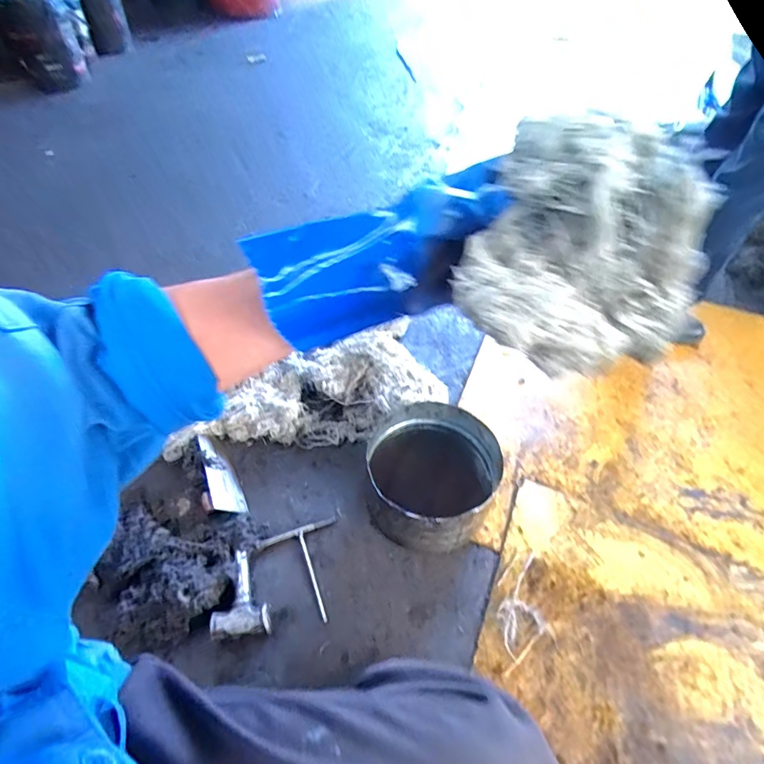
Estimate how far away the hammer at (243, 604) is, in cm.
79.4
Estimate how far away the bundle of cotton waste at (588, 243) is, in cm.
24.8
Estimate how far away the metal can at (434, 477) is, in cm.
89.3
